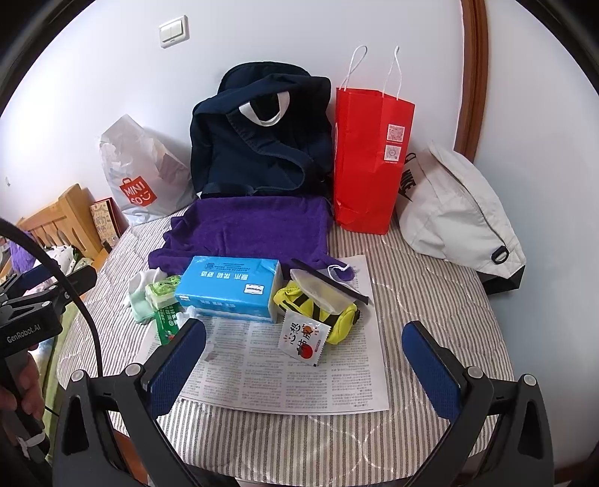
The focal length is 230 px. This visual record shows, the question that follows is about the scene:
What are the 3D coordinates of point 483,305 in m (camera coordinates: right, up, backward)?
(0.336, -0.095, -0.329)

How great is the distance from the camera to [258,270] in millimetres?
335

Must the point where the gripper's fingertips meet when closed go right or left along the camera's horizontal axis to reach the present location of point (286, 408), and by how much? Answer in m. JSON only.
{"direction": "left", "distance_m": 0.023}

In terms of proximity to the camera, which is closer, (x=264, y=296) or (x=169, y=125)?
(x=264, y=296)

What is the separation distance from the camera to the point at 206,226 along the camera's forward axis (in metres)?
0.509

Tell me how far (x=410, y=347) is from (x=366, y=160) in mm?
340

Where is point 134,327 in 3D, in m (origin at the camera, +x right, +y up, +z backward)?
(-0.310, -0.132, -0.322)

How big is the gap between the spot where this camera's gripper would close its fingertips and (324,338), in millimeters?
162

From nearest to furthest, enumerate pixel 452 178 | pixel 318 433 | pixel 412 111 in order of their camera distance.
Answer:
pixel 318 433 → pixel 412 111 → pixel 452 178

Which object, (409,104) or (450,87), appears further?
(450,87)

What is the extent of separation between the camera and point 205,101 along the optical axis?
1.351 ft

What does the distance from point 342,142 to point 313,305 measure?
269mm

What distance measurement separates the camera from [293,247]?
44.2 cm

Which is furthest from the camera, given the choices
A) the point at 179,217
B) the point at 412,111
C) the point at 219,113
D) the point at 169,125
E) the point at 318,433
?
the point at 169,125

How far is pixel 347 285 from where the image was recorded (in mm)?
369

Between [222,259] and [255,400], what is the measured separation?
0.720 feet

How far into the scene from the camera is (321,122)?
0.485m

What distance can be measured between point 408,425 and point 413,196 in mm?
407

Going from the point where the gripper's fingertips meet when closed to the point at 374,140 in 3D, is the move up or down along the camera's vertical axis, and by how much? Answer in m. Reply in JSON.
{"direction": "up", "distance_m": 0.225}

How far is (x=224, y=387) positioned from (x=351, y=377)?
17.1cm

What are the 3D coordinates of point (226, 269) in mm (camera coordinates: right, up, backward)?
(-119, -21, -338)

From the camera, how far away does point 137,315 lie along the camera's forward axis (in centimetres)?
31.8

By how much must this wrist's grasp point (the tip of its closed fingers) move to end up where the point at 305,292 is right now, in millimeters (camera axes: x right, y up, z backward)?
(0, -11, -164)

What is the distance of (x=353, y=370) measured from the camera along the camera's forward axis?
27.5cm

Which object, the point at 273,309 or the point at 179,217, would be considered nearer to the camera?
the point at 273,309

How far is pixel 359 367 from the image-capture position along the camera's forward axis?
27.8 cm

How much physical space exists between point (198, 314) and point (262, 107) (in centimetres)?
40.5
